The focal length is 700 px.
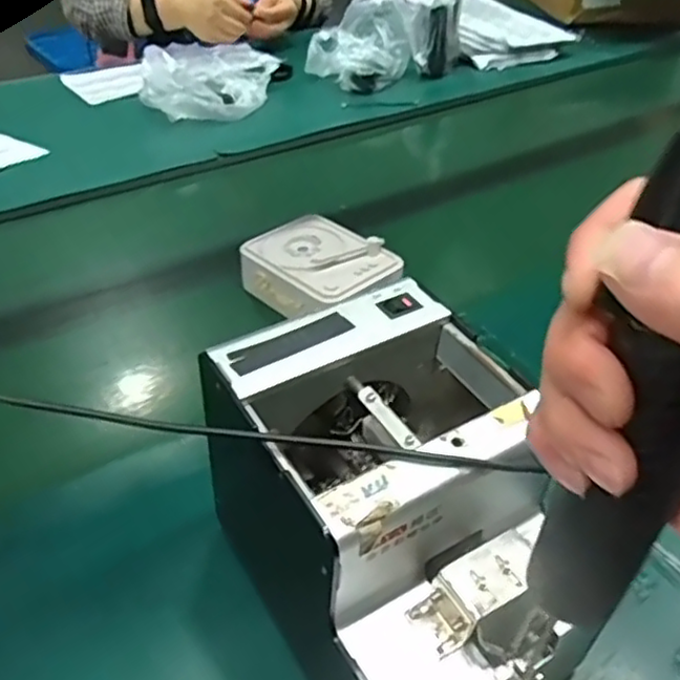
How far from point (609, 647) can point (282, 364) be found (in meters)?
0.239

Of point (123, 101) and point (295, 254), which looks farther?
point (123, 101)

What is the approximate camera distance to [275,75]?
3.419 feet

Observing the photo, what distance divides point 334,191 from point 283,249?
1.955 feet

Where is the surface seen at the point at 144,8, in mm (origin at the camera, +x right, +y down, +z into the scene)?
(-313, -530, 1126)

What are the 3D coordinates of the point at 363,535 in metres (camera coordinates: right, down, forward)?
(0.009, 0.075, 0.269)

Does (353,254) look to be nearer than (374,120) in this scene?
Yes

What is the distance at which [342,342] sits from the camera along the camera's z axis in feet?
1.128

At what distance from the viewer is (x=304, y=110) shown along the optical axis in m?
1.013

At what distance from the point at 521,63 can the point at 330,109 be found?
34.3 centimetres

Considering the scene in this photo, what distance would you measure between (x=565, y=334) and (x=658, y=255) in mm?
46

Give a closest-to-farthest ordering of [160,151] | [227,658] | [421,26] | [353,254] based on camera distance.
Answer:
[227,658], [353,254], [160,151], [421,26]

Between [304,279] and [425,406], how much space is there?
0.748 ft

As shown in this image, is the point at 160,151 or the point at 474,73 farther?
the point at 474,73

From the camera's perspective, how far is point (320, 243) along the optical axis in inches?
24.90

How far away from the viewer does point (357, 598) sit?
328 mm

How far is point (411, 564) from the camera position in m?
0.331

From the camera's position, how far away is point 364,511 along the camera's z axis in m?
0.274

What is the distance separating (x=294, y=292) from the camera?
59.7 centimetres

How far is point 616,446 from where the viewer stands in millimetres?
196

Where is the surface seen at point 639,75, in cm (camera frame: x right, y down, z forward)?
(54.0, -47.7, 126.8)

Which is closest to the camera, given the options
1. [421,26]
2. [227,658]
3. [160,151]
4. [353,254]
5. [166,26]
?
[227,658]

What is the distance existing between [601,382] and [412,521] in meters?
0.121
